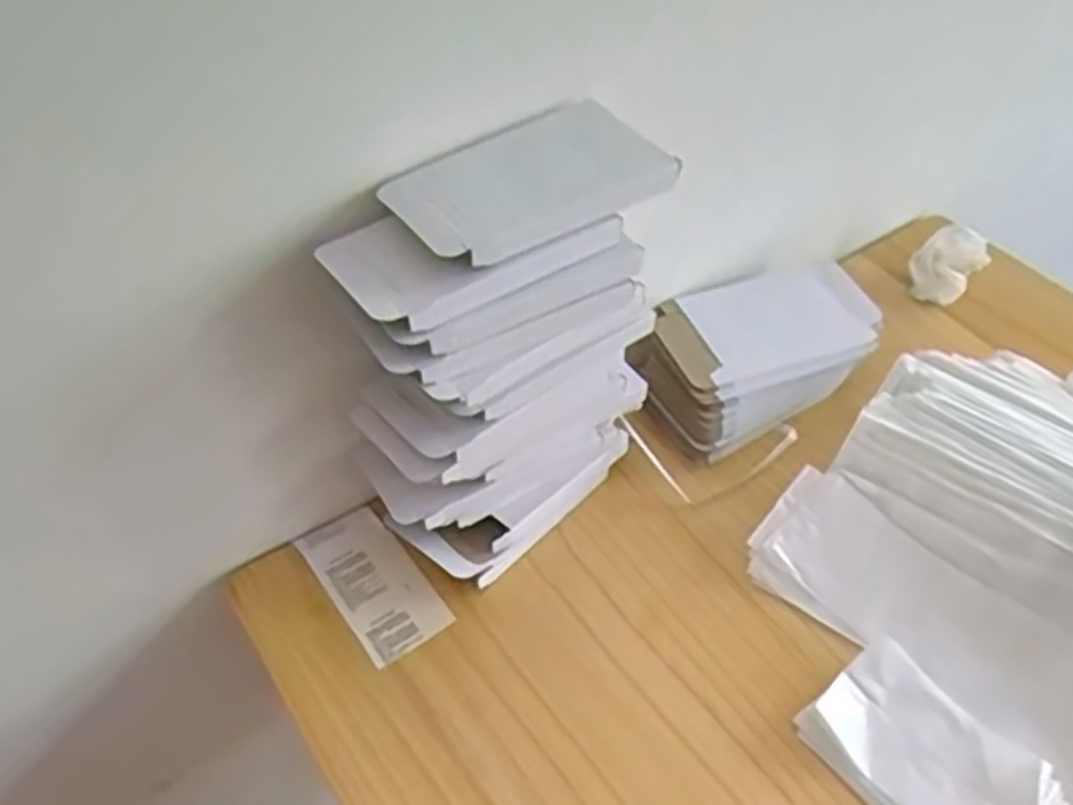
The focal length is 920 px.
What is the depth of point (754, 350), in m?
0.724
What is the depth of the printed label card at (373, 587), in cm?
64.1
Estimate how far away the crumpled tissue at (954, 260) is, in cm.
83.7
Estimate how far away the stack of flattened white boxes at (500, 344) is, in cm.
59.4
